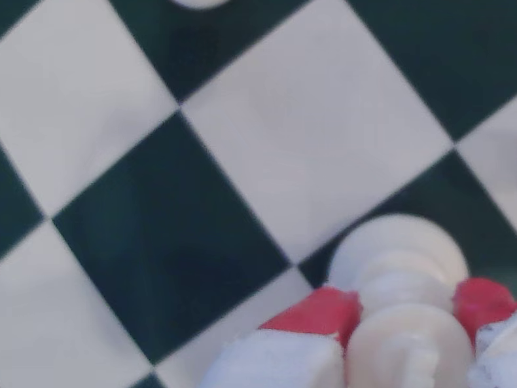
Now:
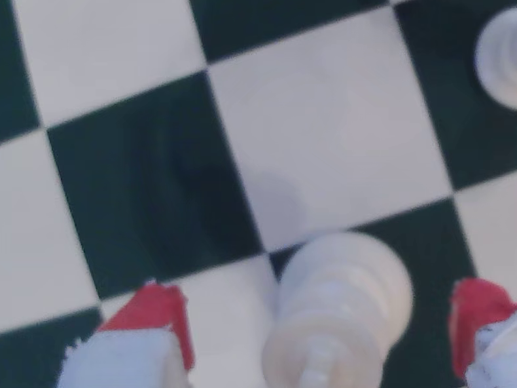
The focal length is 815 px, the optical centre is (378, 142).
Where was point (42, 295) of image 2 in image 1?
out of view
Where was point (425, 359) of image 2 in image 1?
[207, 274]
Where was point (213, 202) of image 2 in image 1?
out of view
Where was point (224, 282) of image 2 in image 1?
[24, 256]
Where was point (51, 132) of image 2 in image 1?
out of view
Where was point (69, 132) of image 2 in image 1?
out of view
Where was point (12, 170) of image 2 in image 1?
out of view
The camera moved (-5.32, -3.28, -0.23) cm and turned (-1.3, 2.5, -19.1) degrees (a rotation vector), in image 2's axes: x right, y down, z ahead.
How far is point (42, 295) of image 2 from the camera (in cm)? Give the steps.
Same point in image 1: out of view, so can't triangulate
Estimated depth ≈ 15.1 cm
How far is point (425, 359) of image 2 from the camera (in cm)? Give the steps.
Same point in image 1: (207, 274)
Lens distortion: too large to triangulate
Estimated depth ≈ 14.9 cm
